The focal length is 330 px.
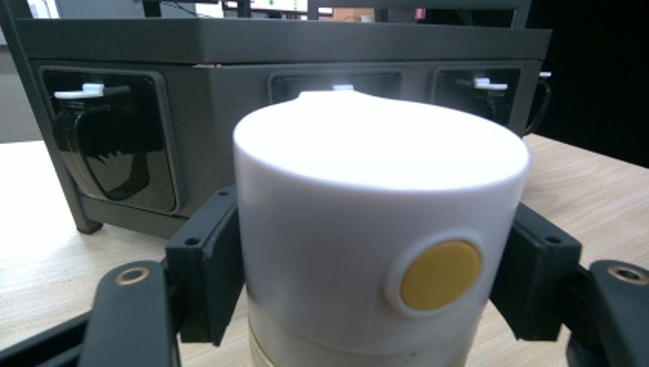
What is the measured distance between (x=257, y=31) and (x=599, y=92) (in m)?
1.28

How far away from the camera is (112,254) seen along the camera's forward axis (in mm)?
240

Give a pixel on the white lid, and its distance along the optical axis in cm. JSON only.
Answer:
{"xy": [378, 230], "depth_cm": 5.2}

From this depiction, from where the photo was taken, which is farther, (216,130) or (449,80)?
(449,80)

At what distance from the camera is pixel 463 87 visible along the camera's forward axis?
0.747ft

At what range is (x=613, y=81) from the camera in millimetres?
1015

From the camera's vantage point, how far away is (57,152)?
227 mm

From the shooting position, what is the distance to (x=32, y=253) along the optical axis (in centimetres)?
23.7

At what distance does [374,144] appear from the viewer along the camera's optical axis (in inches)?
2.48

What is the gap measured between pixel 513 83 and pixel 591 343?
23.5cm

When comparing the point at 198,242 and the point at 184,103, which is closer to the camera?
the point at 198,242

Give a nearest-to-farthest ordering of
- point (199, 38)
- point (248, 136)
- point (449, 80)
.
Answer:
1. point (248, 136)
2. point (199, 38)
3. point (449, 80)

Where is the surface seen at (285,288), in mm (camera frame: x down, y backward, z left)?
(20, -63, 7)

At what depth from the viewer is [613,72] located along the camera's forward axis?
101.4cm

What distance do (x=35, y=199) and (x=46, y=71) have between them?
17.1 cm

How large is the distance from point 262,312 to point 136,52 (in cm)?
16.2

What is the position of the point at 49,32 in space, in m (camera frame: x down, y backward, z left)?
(-0.087, -0.188, 0.156)

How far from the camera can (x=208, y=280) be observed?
0.07 metres
